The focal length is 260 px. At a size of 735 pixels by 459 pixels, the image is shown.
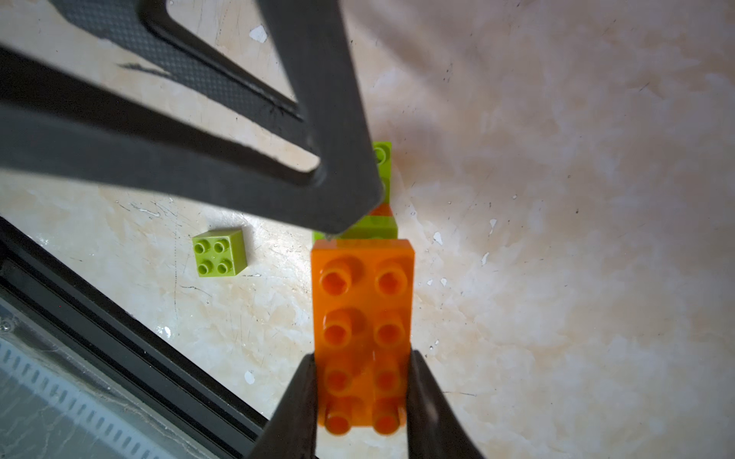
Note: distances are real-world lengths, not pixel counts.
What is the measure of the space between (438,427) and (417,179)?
161 mm

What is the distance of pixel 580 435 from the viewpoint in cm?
23.1

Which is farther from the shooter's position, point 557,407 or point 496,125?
point 557,407

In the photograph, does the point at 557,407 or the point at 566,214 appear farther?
the point at 557,407

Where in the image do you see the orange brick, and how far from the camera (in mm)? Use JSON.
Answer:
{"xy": [364, 318], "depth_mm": 79}

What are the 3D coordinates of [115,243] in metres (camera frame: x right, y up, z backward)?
(-0.218, -0.019, -0.231)

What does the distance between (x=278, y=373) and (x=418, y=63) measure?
27.4 centimetres

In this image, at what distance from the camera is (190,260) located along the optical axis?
228mm

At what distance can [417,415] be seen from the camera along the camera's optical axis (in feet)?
0.25

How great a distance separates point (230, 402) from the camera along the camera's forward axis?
25.2 cm

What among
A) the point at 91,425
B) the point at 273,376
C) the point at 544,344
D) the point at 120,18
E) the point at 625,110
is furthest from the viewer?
the point at 91,425

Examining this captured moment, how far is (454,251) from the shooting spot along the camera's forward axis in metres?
0.21

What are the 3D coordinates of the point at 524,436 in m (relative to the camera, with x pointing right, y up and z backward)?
(0.152, -0.184, -0.235)

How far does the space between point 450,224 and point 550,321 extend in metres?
0.12

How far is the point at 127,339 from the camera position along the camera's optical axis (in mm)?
249

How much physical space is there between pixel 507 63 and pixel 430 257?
143 mm

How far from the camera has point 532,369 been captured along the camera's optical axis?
22.3cm

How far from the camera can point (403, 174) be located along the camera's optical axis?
7.92 inches
